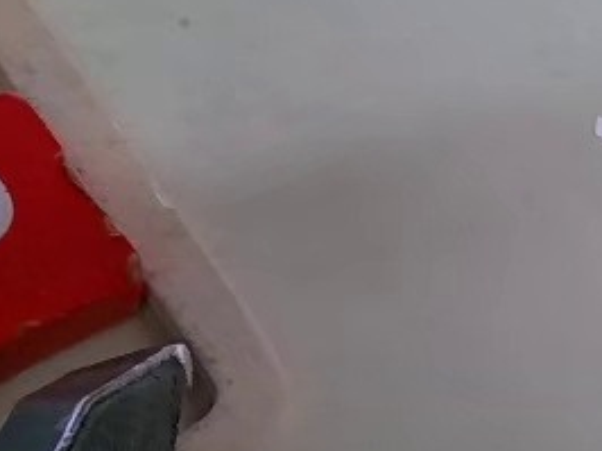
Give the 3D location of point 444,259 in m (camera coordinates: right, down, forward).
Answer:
(0.021, 0.005, 0.129)

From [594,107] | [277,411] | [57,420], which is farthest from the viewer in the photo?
[594,107]

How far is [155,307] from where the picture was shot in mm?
115

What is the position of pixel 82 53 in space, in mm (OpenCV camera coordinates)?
(-31, -25, 136)

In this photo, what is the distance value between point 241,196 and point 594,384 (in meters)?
0.06

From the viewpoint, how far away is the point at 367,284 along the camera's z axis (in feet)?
0.41

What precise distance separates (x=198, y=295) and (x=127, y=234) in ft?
0.04

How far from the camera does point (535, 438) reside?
0.12m

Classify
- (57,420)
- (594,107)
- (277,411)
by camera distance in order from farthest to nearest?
(594,107)
(277,411)
(57,420)

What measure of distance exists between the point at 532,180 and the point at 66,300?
7.4cm

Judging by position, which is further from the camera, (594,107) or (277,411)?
(594,107)

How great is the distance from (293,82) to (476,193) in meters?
0.03

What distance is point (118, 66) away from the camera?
5.36 inches

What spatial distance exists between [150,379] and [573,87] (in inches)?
3.77

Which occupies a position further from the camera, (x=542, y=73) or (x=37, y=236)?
(x=542, y=73)

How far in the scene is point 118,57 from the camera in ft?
0.45

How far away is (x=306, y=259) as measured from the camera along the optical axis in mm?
124

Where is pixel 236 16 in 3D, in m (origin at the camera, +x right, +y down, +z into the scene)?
(-0.010, -0.033, 0.147)

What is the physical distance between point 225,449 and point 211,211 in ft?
0.11

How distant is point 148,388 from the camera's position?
0.298 ft

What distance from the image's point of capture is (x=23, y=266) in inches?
4.30

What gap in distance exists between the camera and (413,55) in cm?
15.0

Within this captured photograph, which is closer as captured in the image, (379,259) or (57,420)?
(57,420)
